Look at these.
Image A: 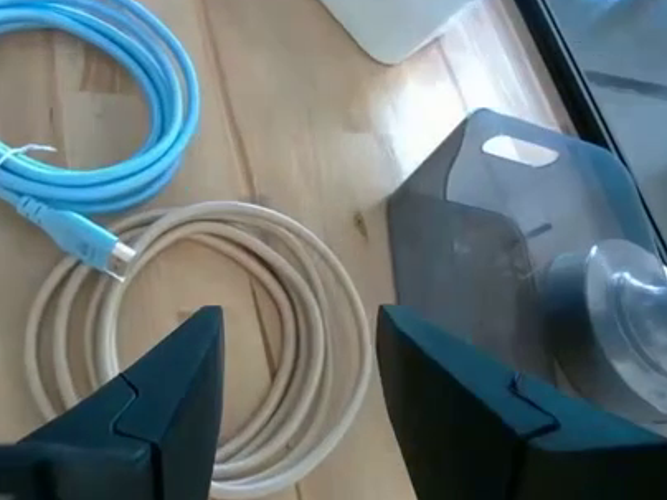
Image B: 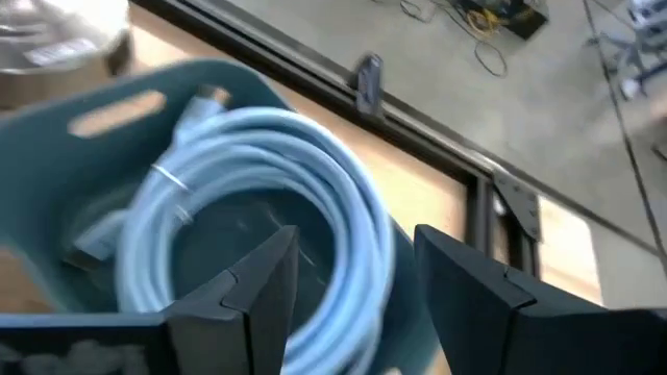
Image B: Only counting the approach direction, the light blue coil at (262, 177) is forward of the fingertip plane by 8.8cm.
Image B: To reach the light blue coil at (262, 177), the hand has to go left.
